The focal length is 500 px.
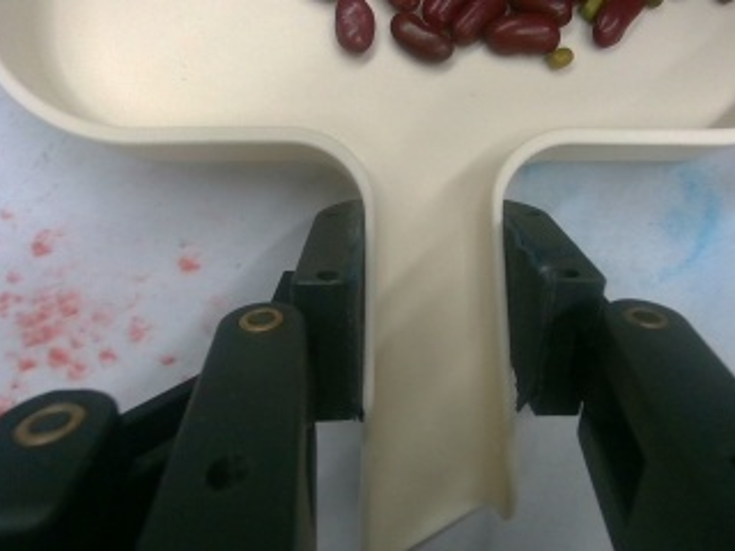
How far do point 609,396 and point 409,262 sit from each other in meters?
0.05

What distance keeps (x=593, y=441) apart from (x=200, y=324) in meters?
0.08

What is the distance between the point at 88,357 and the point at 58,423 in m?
0.06

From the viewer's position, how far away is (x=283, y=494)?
0.04 meters

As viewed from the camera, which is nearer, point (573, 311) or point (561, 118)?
point (573, 311)

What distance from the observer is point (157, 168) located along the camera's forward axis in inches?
4.46

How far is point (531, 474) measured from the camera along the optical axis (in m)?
0.10

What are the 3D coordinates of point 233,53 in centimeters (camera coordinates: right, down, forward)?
(-2.8, -4.7, 10.8)

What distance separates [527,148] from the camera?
0.299ft

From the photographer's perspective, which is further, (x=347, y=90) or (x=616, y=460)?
(x=347, y=90)

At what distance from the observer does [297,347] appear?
6.5 centimetres

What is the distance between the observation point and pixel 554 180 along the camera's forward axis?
10.3 centimetres

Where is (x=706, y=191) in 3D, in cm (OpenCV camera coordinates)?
(7.7, -1.9, 10.7)

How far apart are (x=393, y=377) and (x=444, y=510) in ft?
0.09

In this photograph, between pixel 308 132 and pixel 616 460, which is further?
pixel 308 132

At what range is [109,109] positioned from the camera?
10.7 cm

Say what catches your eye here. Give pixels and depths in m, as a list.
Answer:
- pan (437, 304): 0.100 m

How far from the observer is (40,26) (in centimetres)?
10.5
